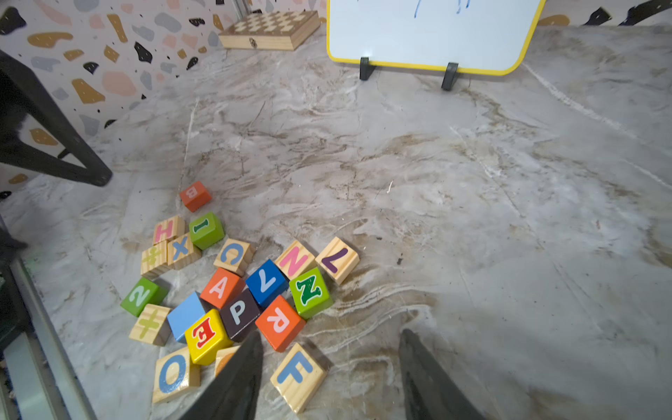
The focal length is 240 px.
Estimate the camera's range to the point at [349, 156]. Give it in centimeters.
30.7 cm

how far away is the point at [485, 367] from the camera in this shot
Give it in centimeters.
16.4 cm

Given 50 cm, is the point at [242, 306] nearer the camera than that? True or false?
true

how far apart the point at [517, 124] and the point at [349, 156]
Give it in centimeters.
20.3 cm

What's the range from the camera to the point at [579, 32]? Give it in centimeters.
35.6 cm

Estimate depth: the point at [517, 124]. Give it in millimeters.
281 mm

